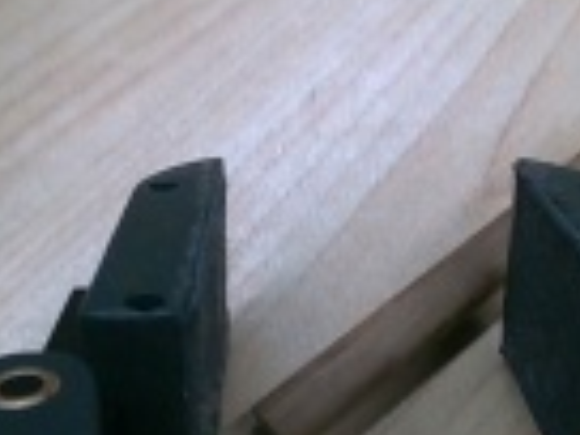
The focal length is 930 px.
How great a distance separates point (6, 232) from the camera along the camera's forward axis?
12.0 centimetres

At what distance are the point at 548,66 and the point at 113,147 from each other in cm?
6.2

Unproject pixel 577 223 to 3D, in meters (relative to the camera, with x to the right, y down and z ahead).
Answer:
(0.025, 0.001, 0.082)

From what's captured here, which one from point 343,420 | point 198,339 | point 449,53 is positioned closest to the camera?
point 198,339

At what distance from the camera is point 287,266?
11.7 centimetres

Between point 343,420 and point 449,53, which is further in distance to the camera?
point 449,53

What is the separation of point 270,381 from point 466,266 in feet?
0.09

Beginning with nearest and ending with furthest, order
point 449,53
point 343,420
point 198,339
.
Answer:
1. point 198,339
2. point 343,420
3. point 449,53

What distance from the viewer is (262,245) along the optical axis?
4.67 inches

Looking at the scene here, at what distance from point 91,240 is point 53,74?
28 millimetres

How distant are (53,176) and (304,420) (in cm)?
4.7

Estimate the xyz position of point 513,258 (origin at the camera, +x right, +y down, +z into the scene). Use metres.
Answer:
(0.023, 0.004, 0.094)

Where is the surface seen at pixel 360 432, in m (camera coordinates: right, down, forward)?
(0.008, 0.025, 0.107)

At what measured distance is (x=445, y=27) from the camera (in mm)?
136

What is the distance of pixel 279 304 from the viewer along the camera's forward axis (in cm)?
11.5

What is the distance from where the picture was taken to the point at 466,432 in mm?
107

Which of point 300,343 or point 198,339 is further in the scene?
point 300,343

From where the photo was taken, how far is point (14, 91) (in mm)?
131

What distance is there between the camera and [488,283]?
116 mm

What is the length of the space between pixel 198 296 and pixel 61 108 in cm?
6.2

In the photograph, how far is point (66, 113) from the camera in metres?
0.13

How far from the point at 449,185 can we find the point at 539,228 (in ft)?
0.12
